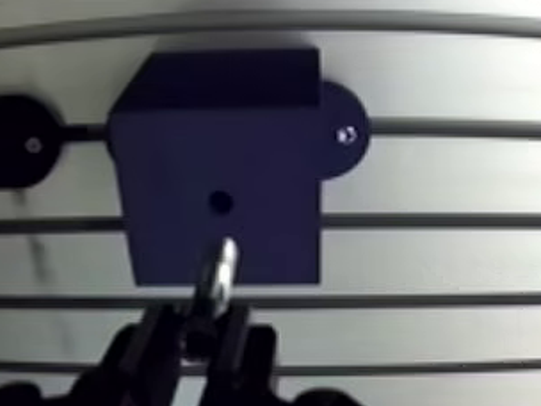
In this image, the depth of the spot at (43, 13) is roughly 11 inches.
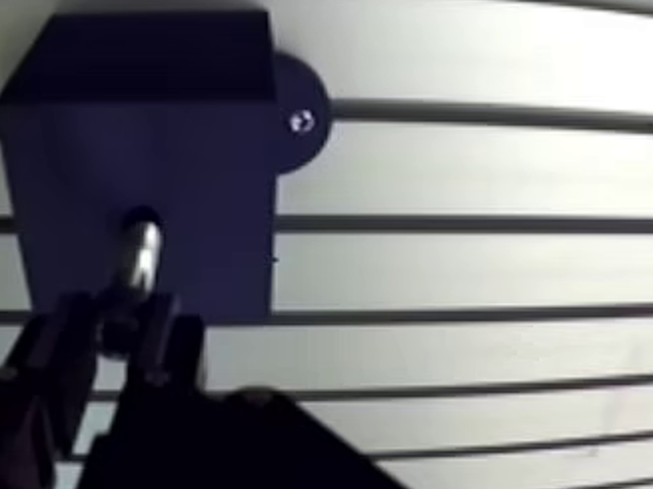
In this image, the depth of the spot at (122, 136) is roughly 8 inches.
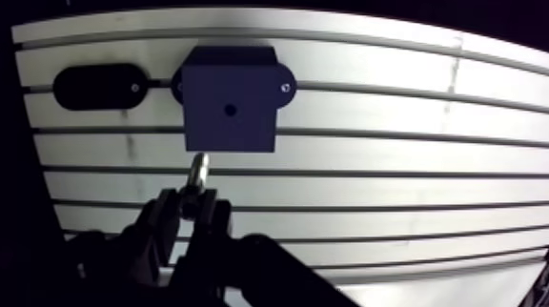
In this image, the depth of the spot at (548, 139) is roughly 16 inches.
